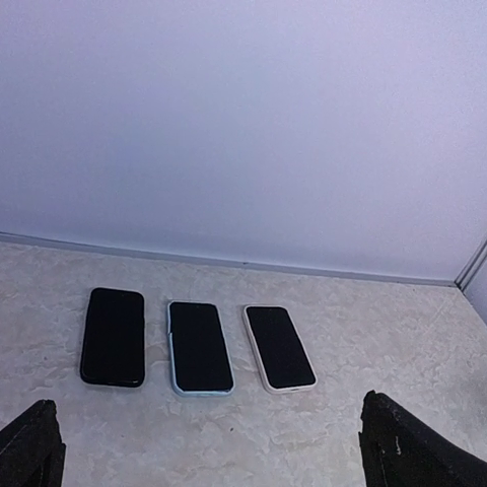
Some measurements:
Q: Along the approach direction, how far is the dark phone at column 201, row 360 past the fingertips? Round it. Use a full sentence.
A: The approach depth from the fingertips to the dark phone at column 201, row 360 is about 0.26 metres.
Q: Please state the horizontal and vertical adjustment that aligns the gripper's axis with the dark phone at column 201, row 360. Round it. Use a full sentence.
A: To center the dark phone at column 201, row 360 on the tool axis, the gripper moves 0.01 metres to the left and 0.23 metres down.
